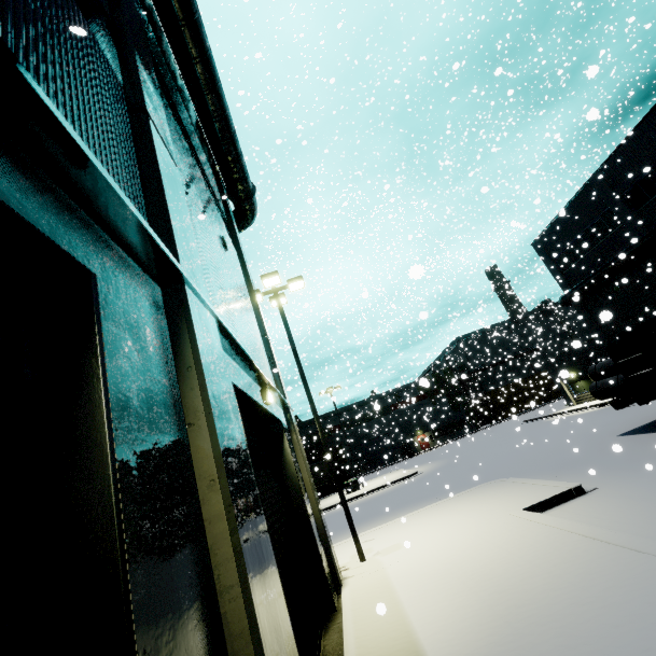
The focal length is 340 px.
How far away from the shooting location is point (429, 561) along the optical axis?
334 inches

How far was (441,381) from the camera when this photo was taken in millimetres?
60303

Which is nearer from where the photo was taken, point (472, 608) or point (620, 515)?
point (472, 608)

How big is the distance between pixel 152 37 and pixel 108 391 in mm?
11141

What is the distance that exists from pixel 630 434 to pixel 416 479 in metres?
15.1

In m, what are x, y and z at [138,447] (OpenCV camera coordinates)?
(-1.09, 0.69, 2.01)

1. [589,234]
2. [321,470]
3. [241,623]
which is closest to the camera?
[241,623]

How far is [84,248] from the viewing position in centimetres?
213

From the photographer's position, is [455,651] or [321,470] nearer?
[455,651]

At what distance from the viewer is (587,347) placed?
30445 mm

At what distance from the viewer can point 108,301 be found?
2215mm

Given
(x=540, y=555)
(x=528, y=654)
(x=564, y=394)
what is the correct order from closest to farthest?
(x=528, y=654)
(x=540, y=555)
(x=564, y=394)

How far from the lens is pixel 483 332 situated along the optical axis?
207 ft

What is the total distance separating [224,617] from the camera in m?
2.35

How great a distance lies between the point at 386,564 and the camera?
9438mm

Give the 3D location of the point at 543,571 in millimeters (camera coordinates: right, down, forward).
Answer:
(3759, 4242, 6033)

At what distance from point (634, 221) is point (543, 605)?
90.0ft

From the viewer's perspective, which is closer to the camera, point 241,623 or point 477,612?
point 241,623

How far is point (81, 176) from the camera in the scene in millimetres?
2062

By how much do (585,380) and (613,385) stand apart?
21.1m

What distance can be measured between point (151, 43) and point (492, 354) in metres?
64.9

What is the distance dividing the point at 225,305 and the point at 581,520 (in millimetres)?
9529

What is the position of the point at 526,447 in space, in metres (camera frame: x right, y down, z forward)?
(12.61, 7.59, 21.90)
